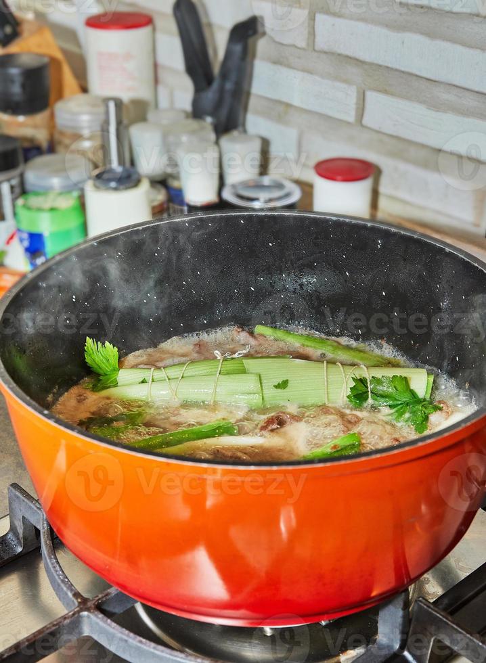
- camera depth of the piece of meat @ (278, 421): 77 centimetres
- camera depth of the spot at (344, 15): 99 centimetres
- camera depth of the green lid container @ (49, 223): 106 centimetres
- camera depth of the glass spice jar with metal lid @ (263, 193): 103 centimetres
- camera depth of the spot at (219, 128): 114 centimetres
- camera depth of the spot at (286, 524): 62 centimetres
